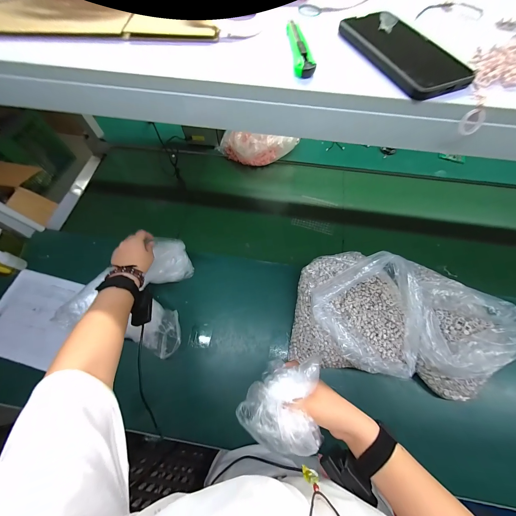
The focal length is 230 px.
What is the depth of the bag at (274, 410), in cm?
31.3
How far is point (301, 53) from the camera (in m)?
0.263
